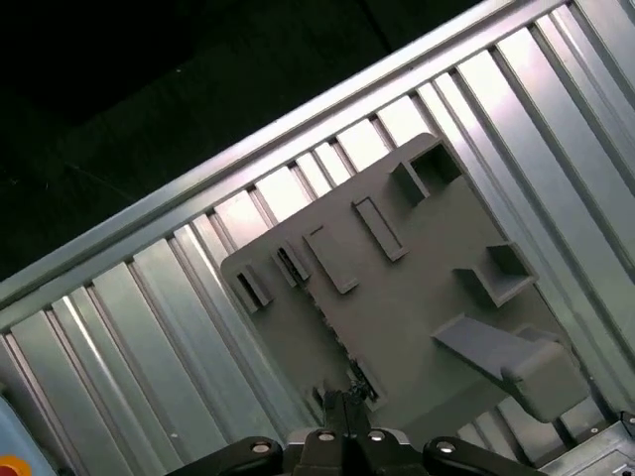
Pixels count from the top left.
Between point (523, 461) and the spot at pixel (342, 400), which is further from where the shot was taken? Tell me briefly.
Point (523, 461) is the more distant one.
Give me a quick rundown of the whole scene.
A fixture plate with several raised rectangular slots and pockets sits at an angle on a grooved metal surface. Dark gripper parts come in from the bottom edge, and part of a round red and yellow item shows in the lower left corner. The area beyond the metal surface is very dark.
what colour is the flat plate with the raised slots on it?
Grey
Quick one: depth of point (258, 360)? Tell me briefly.
The depth is 12.7 inches.
How far is point (327, 102) from me, looking through this camera? Tell me briefly.
13.0 inches from the camera.
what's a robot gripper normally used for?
Grasping and holding objects
How far is point (338, 149) away from the spot at pixel (342, 400)? Tell me briefly.
Straight line: 9.0 inches.
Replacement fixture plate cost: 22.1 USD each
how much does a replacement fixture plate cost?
22.1 USD each
